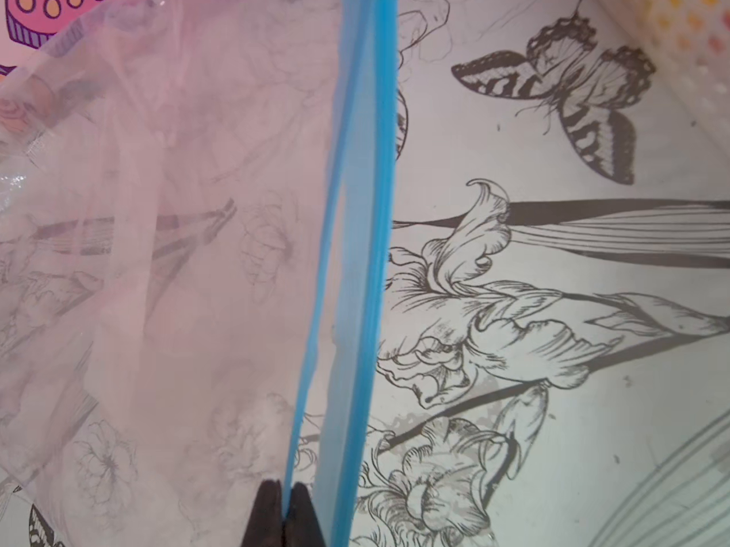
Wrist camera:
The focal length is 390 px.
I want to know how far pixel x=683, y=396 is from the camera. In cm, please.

~18.8 cm

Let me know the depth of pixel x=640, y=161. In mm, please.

~204 mm

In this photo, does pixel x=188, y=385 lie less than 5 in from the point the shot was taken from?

no

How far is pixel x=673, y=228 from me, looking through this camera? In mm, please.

~198 mm

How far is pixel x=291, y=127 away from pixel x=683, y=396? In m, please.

~0.222 m

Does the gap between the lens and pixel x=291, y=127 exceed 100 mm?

yes

